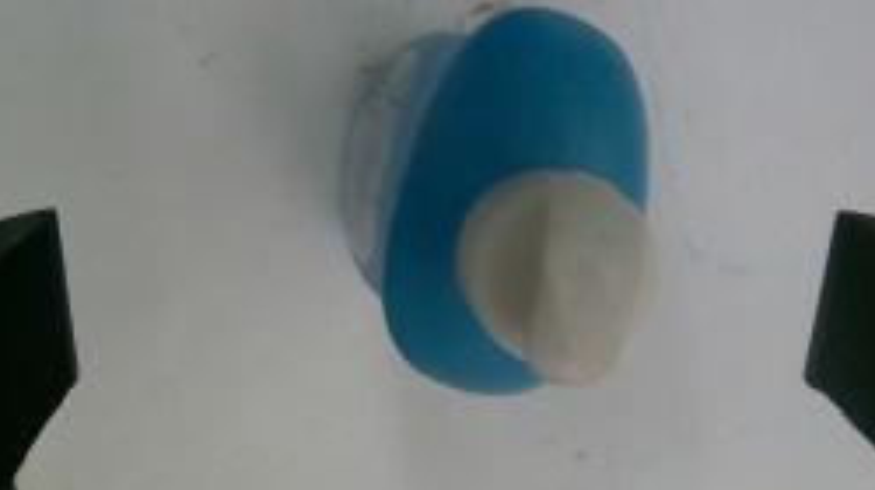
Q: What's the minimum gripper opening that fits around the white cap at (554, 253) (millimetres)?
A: It measures about 32 mm.
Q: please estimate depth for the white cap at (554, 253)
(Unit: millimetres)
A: It's roughly 119 mm from the lens.
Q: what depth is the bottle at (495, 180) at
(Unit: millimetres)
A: I'd estimate 141 mm.
